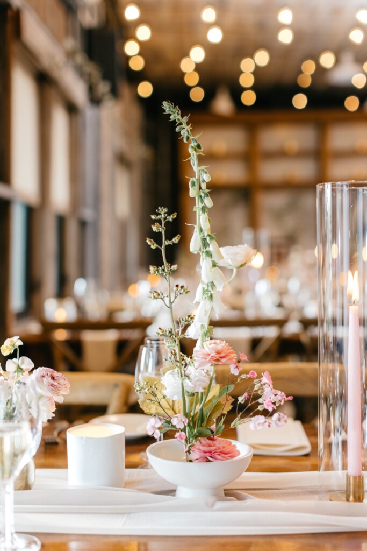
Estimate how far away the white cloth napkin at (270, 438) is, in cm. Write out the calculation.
Endpoints: (237, 439), (307, 436)
Actual size ≈ 14.9 cm
Size in the image = √((307 − 237)² + (439 − 436)²) = 70 px
Focal length ≈ 670 px
Distance from the camera = focal length × actual size / size in the image = 670 × 14.9 / 70 = 142.6 cm
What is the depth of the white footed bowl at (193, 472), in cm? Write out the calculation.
Endpoints: (146, 453), (252, 458)
Actual size ≈ 15.4 cm
Size in the image = √((252 − 146)² + (458 − 453)²) = 106 px
Distance from the camera = focal length × actual size / size in the image = 670 × 15.4 / 106 = 97.3 cm
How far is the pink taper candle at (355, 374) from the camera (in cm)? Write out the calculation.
Endpoints: (355, 272), (353, 475)
Actual size ≈ 30.4 cm
Size in the image = √((355 − 353)² + (475 − 272)²) = 203 px
Distance from the camera = focal length × actual size / size in the image = 670 × 30.4 / 203 = 100.3 cm
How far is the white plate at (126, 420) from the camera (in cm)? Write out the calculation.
Endpoints: (88, 422), (148, 422)
Actual size ≈ 13.7 cm
Size in the image = 148 − 88 = 60 px
Distance from the camera = focal length × actual size / size in the image = 670 × 13.7 / 60 = 153.0 cm
